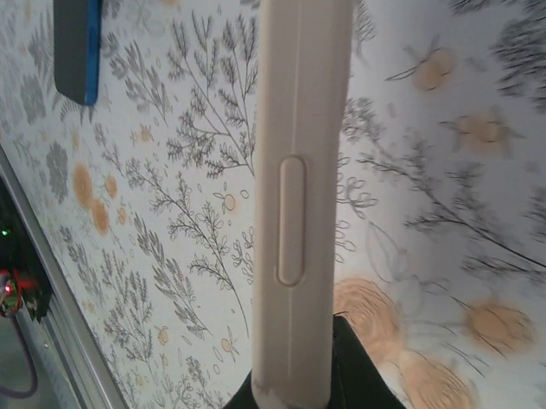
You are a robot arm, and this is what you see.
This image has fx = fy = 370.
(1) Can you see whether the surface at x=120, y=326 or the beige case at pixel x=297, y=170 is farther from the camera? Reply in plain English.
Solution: the surface at x=120, y=326
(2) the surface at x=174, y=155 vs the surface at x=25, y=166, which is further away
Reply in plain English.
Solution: The more distant is the surface at x=25, y=166.
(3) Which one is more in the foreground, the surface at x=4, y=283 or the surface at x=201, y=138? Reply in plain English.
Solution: The surface at x=201, y=138 is closer to the camera.
